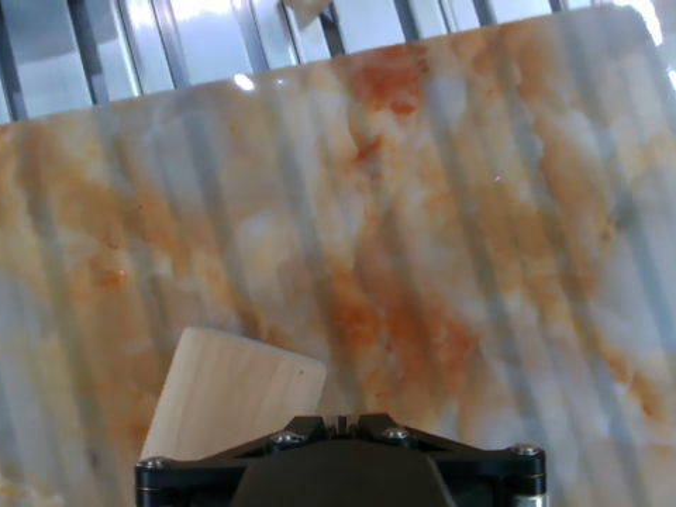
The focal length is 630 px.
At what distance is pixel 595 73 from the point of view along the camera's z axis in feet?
1.097

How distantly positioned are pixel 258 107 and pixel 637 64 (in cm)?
20.0

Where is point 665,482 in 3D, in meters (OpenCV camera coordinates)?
(0.161, 0.113, 0.311)

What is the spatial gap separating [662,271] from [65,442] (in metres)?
0.304

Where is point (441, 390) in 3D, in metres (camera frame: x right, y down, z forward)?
(0.051, 0.067, 0.310)

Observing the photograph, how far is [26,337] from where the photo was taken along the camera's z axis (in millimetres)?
303

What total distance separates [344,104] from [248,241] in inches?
3.34

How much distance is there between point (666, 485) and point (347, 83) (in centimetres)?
25.5

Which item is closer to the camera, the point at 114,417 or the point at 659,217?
the point at 114,417

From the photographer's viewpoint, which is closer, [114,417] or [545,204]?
[114,417]

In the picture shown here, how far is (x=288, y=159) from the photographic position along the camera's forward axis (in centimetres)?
31.9

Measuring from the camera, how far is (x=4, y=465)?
0.296 meters

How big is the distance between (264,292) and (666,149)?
0.221 metres

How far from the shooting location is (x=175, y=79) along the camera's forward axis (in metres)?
0.323

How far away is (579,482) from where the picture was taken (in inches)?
12.16

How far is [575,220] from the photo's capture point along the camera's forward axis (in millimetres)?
324

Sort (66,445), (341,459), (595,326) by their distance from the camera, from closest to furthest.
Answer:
1. (341,459)
2. (66,445)
3. (595,326)

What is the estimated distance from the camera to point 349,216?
318 mm

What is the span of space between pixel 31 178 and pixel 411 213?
0.612 ft

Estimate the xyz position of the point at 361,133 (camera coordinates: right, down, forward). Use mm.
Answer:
(12, -61, 323)

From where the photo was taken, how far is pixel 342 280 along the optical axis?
314mm

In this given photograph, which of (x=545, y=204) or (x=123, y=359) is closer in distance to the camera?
(x=123, y=359)

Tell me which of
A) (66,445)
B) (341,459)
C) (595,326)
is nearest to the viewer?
(341,459)
